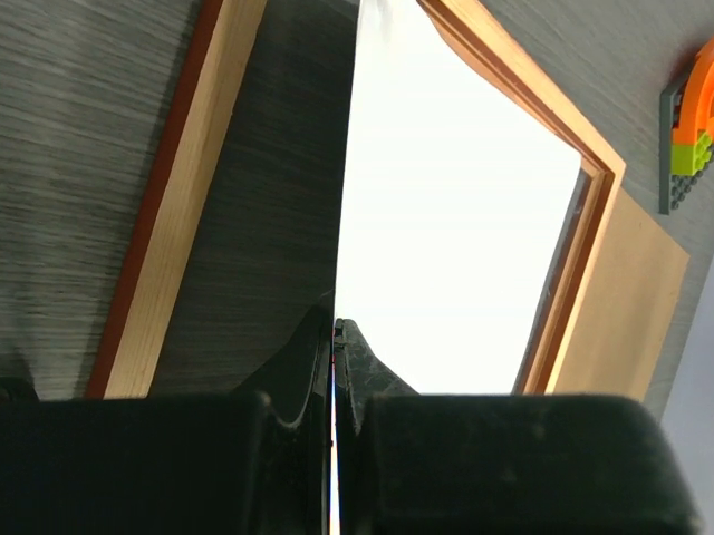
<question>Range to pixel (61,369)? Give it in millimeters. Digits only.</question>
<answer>160</answer>
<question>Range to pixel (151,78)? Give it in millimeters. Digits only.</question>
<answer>159</answer>
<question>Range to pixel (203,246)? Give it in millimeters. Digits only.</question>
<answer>184</answer>
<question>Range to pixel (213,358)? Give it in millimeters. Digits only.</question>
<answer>197</answer>
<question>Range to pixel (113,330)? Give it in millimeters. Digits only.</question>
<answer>159</answer>
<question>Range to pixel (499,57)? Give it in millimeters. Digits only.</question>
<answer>248</answer>
